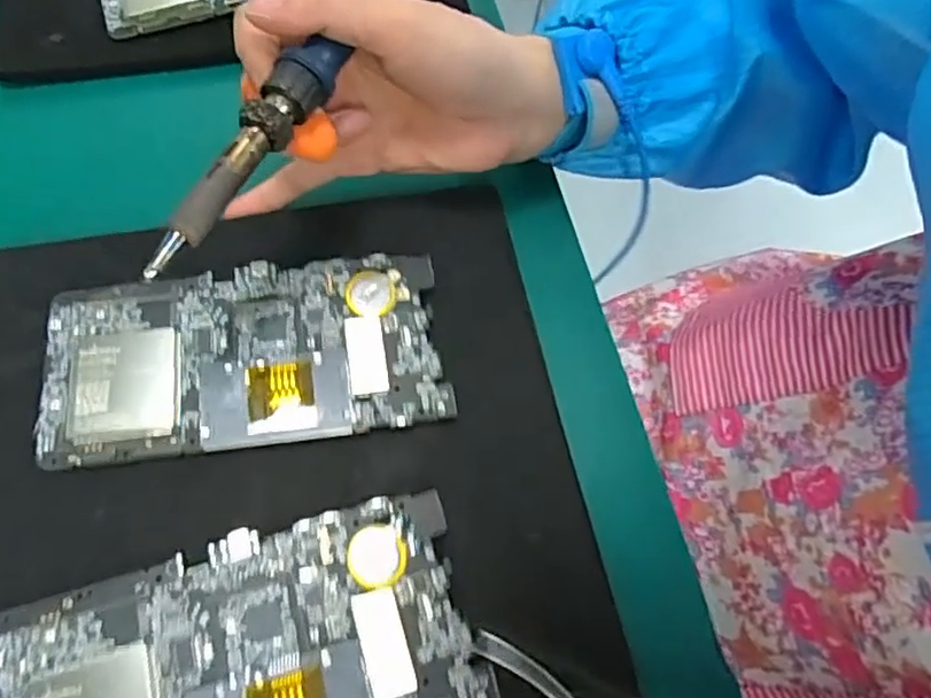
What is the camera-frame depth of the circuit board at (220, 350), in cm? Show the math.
Edge pixels: (40, 389), (433, 342)
Real size parallel to the image plane: about 15.7 cm
Size in the image = sqrt((433 - 40)^2 + (389 - 342)^2) = 396 px
Focal length: about 700 px
Distance from the camera = focal length * real size / size in the image = 700 * 15.7 / 396 = 27.8 cm
